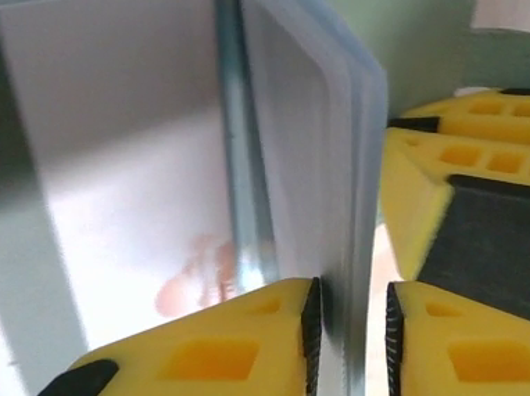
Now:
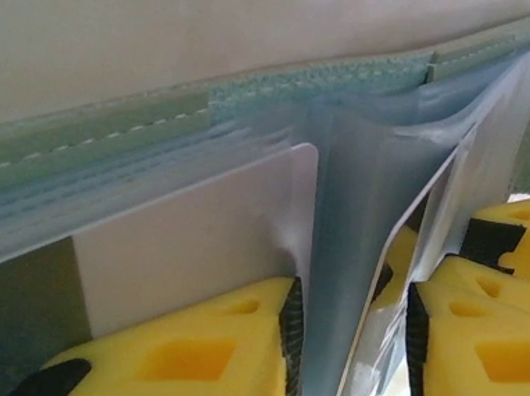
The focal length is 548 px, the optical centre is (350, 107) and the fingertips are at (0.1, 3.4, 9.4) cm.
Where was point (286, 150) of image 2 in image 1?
out of view
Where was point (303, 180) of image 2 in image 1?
[201, 10]
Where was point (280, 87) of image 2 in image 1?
out of view
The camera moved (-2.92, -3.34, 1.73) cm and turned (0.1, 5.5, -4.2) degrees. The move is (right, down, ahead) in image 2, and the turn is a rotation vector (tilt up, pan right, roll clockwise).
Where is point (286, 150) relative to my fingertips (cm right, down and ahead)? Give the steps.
Match in image 1: out of view, so can't triangulate
Estimated depth ≈ 8.2 cm
Right of the camera = (x - centre x) * depth / focal length = (286 - 350) * 8.2 / 548 = -1.0 cm
Down from the camera = (y - centre y) * depth / focal length = (150 - 107) * 8.2 / 548 = 0.6 cm
From the fingertips = (right, down, depth) - fingertips = (-1.0, 0.6, 8.2) - (0.1, 3.4, 9.4) = (-1.1, -2.8, -1.2) cm
If I closed now, would that point be between the fingertips? no
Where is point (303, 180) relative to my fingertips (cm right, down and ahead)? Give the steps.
Match in image 1: (201, 10)
Lens distortion: small
Without the rotation = (201, 10) rotated by (-0.1, -5.5, 4.2) degrees = (151, -5)
Shift in y = -5 - 180 = -185 px
Pixels from centre = -5 - 107 = -112 px
Depth = (focal length * move down - pixels from centre * move ahead) / shift = (548 * (-3.34) - (-112) * 1.73) / (-185) = (-1830.32 - (-193.76)) / (-185) = -1636.56 / (-185) = 8.8 cm
Right of the camera = (x - centre x) * depth / focal length = (303 - 350) * 8.8 / 548 = -0.8 cm
Down from the camera = (y - centre y) * depth / focal length = (180 - 107) * 8.8 / 548 = 1.2 cm
From the fingertips = (right, down, depth) - fingertips = (-0.8, 1.2, 8.8) - (0.1, 3.4, 9.4) = (-0.9, -2.2, -0.6) cm
If I closed now, would that point be between the fingertips? no
